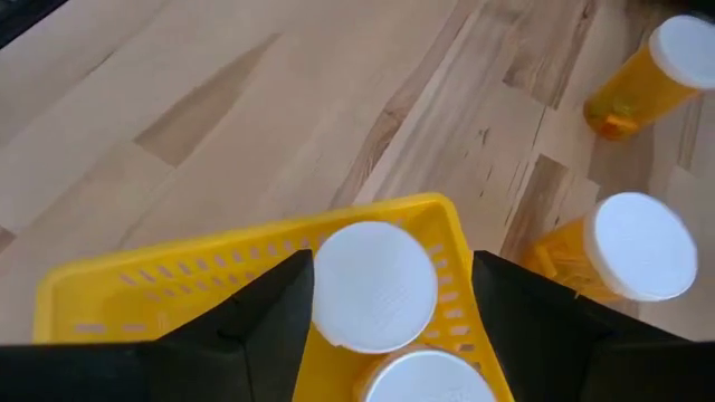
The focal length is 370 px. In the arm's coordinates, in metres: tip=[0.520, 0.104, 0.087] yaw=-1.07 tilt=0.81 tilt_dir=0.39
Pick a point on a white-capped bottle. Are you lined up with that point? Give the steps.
White-capped bottle: pixel (374, 284)
Going straight down, the gripper lands at: (388, 278)
Offset right in the picture ~ -0.005 m
Offset up in the picture ~ -0.002 m
Picture right, in the arm's axes = (cos(yaw), sin(yaw)) = (cos(-1.07), sin(-1.07)) = (0.480, -0.877)
Picture up, in the arm's axes = (-sin(yaw), cos(yaw)) = (0.877, 0.480)
Move = offset right * picture right + offset up * picture up = -0.005 * (0.480, -0.877) + (-0.002) * (0.877, 0.480) = (-0.004, 0.003) m
Goal = tip + move = (0.520, 0.104) + (-0.004, 0.003) = (0.516, 0.107) m
Distance to move = sqrt((-0.004)**2 + 0.003**2) = 0.005 m
Lined up (within 0.02 m)? 0.005 < 0.02, so yes
